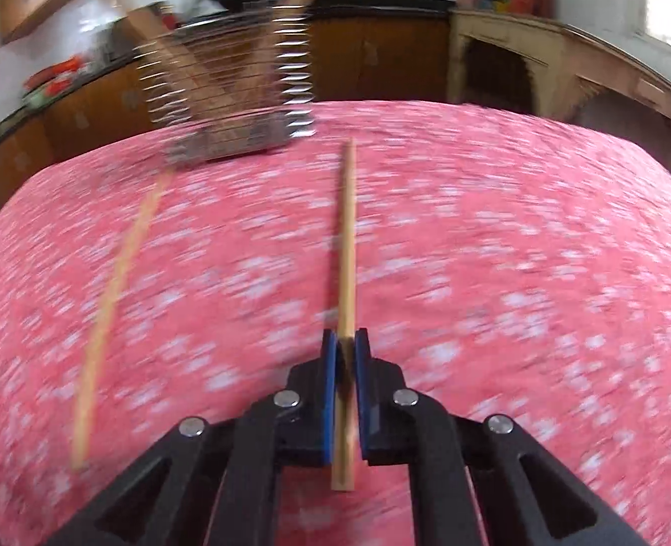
What is the true 3D distance from the holder near x=230, y=86 to the cloth near x=521, y=262? No need to be exact. Answer: Approx. 10 inches
Along the viewing direction, how far away is the cloth near x=521, y=262? No need to be exact. Answer: Approx. 6 inches
which one is more distant pixel x=483, y=57 or the holder near x=230, y=86 Answer: Pixel x=483, y=57
Say the depth of pixel x=439, y=92. No need to be exact. Answer: Approx. 48 inches
